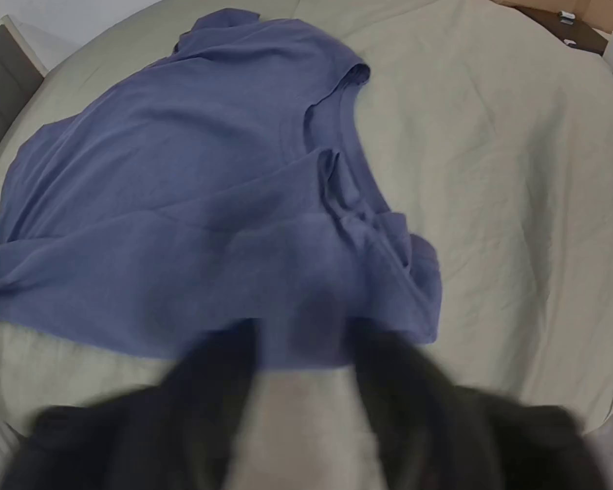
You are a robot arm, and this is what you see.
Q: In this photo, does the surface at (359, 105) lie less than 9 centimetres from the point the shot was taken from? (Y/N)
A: N
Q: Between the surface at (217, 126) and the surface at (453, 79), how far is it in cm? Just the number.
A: 24.8
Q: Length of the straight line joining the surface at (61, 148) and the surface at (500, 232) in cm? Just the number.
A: 51.6
